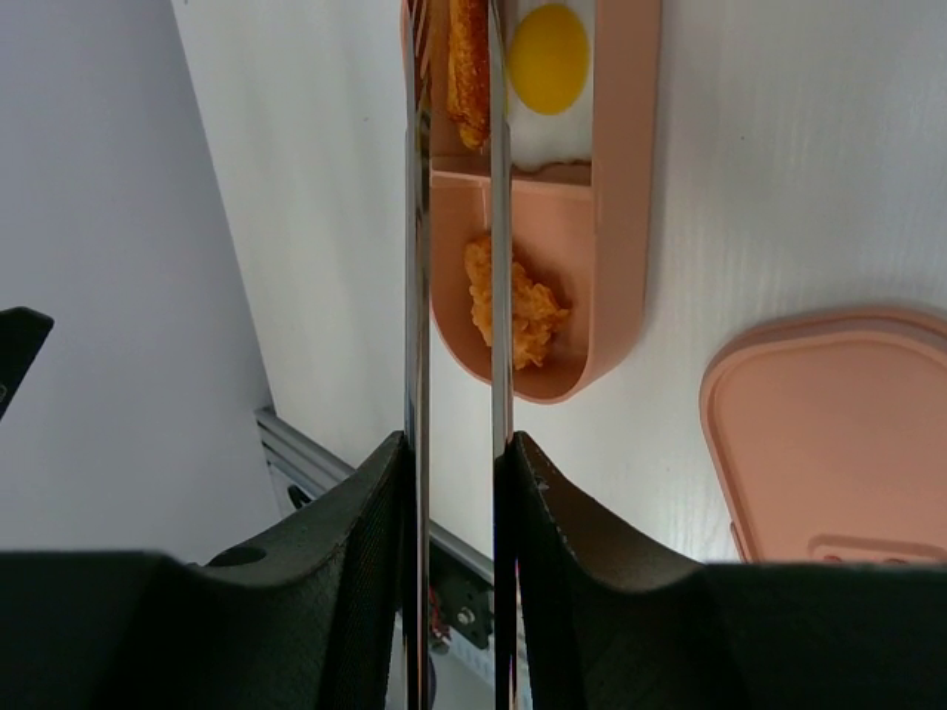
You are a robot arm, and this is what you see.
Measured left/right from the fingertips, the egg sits four centimetres to the right.
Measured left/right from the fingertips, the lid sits thirteen centimetres to the right.
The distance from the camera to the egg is twenty-three centimetres.
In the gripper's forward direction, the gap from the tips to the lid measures four centimetres.
